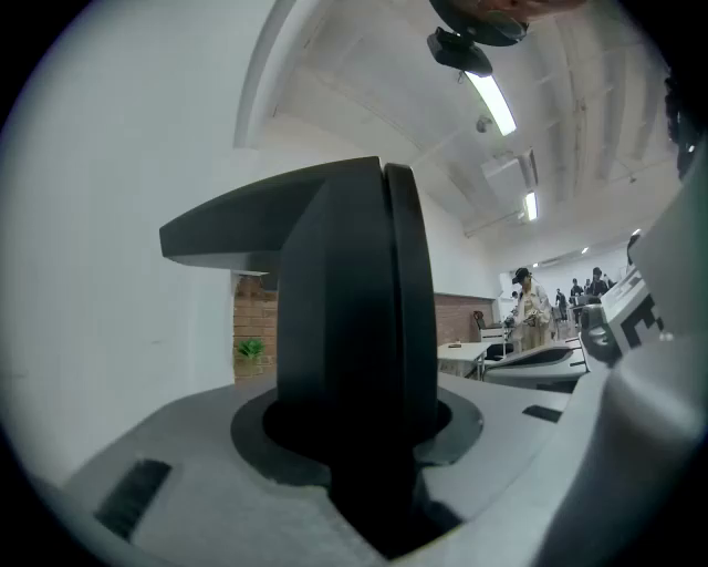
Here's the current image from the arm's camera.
Input: In the actual world, the surface at (198,272) is how far from the surface at (476,225) (meters)?
Output: 4.59 metres
Input: Estimate the real-world distance between the surface at (471,265) and the surface at (439,261). (Unit: meters)
Output: 1.60 metres
Input: I'm trying to figure out if the surface at (471,265) or the surface at (447,346) is closer to the camera. Which?
Output: The surface at (447,346)
Input: Could you tell me how far apart the surface at (447,346) and the surface at (398,160) really are (meters)?
Output: 2.59 metres
Input: Work out which of the surface at (198,272) and the surface at (398,160) is closer to the camera.
Output: The surface at (198,272)
Input: What's the camera depth reading for the surface at (439,261) (meters)?
Output: 2.19 metres
